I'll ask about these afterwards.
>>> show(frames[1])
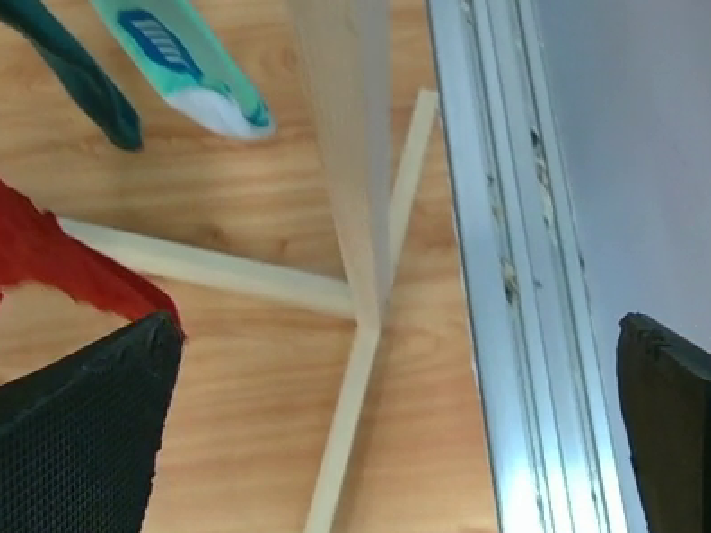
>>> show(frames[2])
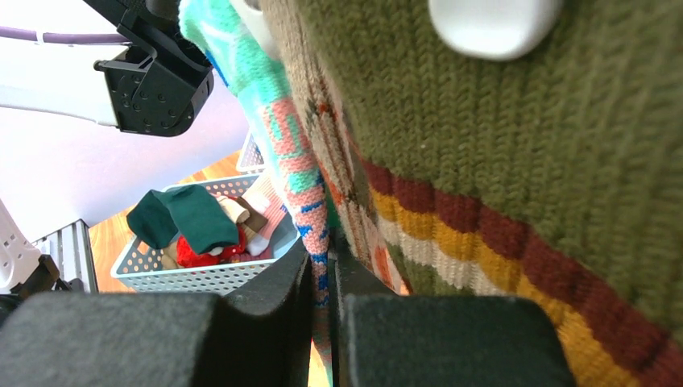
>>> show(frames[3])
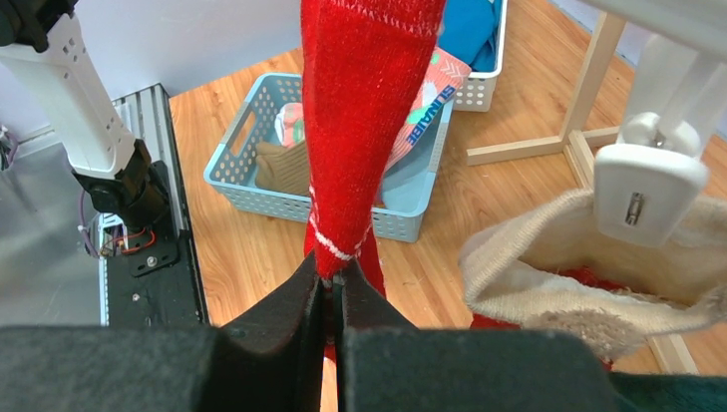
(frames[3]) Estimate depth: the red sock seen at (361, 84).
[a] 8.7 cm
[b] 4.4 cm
a

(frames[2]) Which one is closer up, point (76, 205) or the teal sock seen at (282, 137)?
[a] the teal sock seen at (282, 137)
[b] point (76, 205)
a

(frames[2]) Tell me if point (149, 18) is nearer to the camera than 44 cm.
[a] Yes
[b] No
a

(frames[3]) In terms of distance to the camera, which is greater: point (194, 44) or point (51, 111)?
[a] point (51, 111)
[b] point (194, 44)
b

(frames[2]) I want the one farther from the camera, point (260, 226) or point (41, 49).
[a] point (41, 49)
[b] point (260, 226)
b

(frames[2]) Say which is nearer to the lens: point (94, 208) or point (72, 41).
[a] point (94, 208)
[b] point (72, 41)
b

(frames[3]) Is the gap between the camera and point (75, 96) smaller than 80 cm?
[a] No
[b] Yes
b

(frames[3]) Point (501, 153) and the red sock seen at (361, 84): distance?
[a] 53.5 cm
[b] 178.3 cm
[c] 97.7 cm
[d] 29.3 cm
a

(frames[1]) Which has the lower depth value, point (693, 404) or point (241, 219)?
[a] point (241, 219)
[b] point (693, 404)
b

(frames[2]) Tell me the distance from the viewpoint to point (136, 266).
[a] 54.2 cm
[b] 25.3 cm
a

